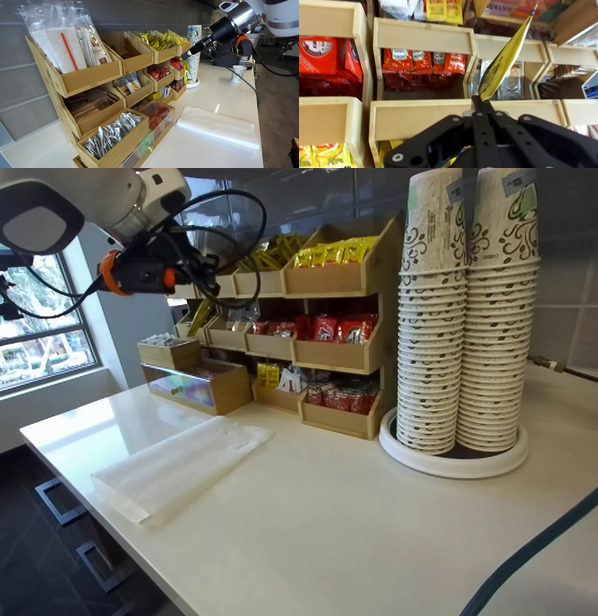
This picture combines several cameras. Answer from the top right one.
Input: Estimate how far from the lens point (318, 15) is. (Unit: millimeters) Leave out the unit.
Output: 220
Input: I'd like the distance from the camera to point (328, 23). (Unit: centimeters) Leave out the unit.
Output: 22
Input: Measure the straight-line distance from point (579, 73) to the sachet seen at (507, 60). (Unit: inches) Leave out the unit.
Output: 15
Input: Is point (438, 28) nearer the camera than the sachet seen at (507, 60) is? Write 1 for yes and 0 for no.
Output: 0
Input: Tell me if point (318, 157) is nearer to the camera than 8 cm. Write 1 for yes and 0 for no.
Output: 0
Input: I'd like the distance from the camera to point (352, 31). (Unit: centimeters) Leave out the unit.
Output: 22
